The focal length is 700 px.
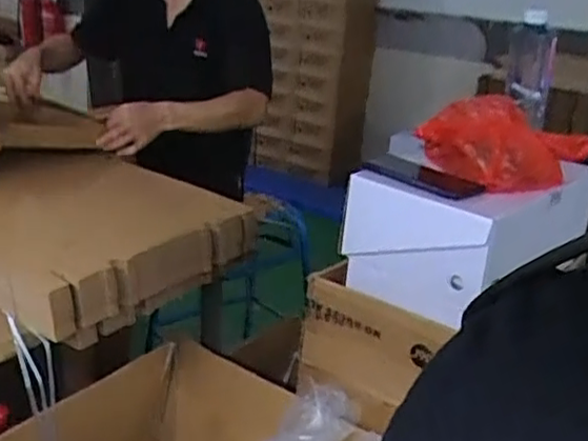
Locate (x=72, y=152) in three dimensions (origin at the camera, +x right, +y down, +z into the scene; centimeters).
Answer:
(-39.9, -12.3, 123.6)

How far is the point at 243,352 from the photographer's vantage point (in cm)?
155.8

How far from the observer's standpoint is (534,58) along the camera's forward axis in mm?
1089

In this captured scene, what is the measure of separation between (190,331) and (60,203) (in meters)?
1.056

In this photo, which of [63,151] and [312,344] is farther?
[63,151]

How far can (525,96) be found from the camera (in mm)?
1083

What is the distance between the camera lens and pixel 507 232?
91.4cm

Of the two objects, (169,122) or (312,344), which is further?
(169,122)

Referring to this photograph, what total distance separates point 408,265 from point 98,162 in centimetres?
58.1

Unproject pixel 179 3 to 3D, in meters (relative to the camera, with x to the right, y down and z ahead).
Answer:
(-0.271, -0.512, 1.634)

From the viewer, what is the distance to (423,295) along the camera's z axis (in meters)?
0.959

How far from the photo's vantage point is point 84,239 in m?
1.195

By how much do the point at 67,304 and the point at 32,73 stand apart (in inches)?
30.56

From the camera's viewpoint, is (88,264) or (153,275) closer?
(153,275)

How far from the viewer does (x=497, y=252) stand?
0.905 metres

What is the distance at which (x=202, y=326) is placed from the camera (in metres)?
2.136

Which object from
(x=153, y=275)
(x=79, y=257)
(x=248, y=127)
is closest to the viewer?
(x=153, y=275)

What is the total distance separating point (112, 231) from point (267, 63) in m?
1.368

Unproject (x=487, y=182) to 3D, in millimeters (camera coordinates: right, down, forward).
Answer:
(261, -51, 955)

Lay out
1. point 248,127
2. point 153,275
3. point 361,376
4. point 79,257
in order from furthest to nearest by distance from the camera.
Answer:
point 248,127, point 79,257, point 361,376, point 153,275

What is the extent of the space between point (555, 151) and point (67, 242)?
80.5 cm

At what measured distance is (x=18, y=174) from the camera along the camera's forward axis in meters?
1.096

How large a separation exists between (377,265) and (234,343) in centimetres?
126.3
